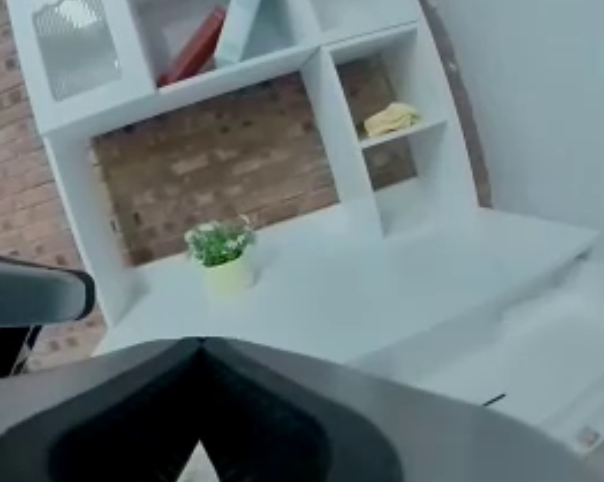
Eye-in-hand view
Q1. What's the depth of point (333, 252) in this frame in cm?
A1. 91.9 cm

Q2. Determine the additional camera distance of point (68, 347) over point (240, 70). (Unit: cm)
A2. 33.4 cm

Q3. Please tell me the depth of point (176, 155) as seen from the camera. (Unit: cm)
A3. 99.8 cm

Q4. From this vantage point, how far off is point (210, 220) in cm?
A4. 107.3 cm

